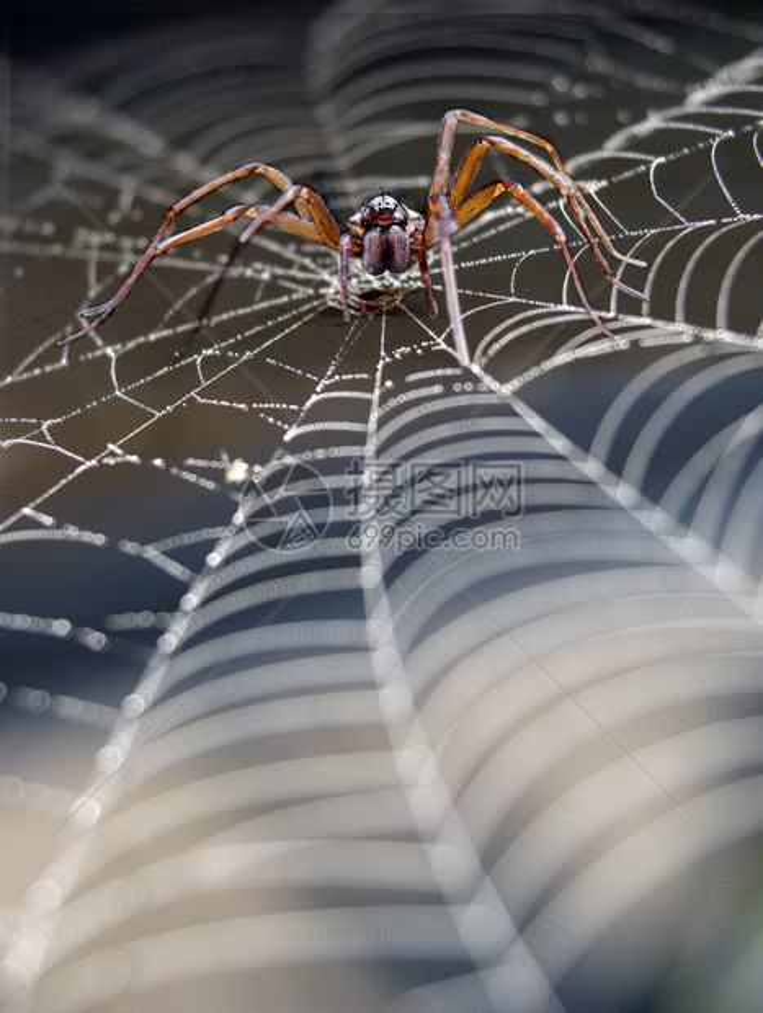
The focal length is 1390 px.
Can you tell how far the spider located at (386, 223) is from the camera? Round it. It's about 4 in away.
